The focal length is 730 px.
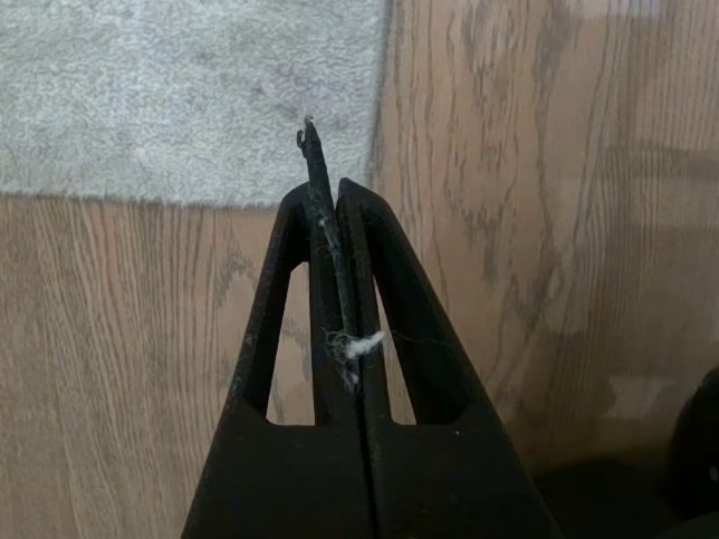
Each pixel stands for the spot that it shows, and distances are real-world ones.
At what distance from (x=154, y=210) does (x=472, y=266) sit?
22.8cm

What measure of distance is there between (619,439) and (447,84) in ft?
1.066

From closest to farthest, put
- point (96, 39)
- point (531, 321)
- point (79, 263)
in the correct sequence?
point (96, 39) < point (79, 263) < point (531, 321)

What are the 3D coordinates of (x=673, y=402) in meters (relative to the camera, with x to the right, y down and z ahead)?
(0.239, 0.102, 0.593)

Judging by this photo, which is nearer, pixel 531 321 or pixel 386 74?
pixel 386 74

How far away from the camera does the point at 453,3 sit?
17.50 inches

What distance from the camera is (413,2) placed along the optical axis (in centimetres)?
44.1

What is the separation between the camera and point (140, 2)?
1.355 ft

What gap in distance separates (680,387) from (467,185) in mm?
242

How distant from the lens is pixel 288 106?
1.453 feet

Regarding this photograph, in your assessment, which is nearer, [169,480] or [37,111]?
[37,111]

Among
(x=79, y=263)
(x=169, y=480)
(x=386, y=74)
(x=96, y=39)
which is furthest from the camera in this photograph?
(x=169, y=480)

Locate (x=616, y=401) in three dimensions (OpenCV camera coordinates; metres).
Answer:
(0.196, 0.101, 0.589)

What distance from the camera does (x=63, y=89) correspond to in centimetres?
43.2

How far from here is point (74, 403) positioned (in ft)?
1.826

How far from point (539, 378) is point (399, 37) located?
282 mm

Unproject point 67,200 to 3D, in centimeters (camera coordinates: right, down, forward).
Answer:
(-20.2, -4.8, 47.7)

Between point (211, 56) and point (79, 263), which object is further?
point (79, 263)

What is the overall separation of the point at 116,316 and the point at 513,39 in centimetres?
33.5

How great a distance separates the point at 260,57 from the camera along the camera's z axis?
43.0 cm

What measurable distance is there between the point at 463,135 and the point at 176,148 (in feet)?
0.615

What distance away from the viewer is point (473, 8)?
446mm

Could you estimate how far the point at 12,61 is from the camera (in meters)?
0.423
